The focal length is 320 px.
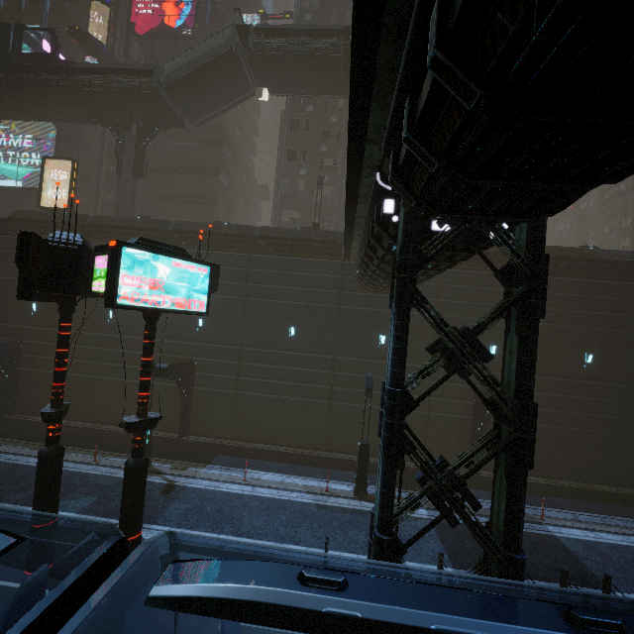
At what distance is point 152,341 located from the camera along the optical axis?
833 centimetres

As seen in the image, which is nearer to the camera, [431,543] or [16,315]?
[431,543]

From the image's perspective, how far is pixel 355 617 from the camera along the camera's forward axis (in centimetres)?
312

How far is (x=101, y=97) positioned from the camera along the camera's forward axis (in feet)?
77.5

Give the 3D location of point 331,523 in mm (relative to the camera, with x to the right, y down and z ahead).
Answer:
(573, 8246, 12656)

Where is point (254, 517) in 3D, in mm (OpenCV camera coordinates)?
(-2498, 7965, 12586)

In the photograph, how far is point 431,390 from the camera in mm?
6559

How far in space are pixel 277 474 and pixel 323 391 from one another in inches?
213

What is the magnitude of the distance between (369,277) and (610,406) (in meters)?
16.7

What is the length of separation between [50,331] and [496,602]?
26.7 meters

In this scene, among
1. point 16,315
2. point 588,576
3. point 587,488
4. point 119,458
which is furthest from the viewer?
point 16,315

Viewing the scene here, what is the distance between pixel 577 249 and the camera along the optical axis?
19766 millimetres

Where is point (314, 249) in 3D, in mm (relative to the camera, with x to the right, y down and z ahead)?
(-160, -4382, 20469)

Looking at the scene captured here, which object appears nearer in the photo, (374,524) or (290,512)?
(374,524)

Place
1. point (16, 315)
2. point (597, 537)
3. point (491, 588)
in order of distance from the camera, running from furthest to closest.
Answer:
point (16, 315) > point (597, 537) > point (491, 588)

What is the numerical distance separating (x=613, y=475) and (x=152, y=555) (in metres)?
25.0

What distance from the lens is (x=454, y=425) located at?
62.7 ft

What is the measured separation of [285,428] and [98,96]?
27.6 meters

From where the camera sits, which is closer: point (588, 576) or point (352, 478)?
point (588, 576)

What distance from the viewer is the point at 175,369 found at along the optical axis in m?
18.0

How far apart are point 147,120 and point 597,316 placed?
112 ft

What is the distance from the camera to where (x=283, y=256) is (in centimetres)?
2058

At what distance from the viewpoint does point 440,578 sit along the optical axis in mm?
9633
